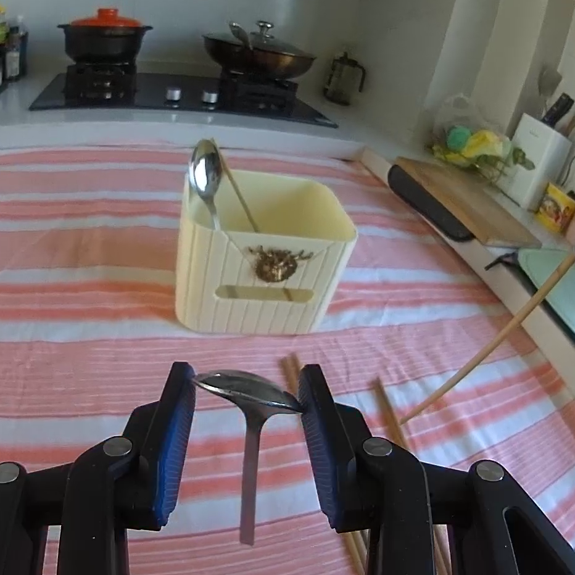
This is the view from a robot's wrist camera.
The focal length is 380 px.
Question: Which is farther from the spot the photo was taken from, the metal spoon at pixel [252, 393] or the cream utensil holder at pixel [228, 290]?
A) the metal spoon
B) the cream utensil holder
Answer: B

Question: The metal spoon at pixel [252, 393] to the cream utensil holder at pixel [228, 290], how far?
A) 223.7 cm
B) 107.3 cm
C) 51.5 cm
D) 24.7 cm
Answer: D

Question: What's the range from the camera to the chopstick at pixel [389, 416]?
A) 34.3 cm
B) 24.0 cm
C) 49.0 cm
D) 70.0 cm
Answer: A

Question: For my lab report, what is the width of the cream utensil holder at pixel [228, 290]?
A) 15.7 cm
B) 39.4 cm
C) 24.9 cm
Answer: A

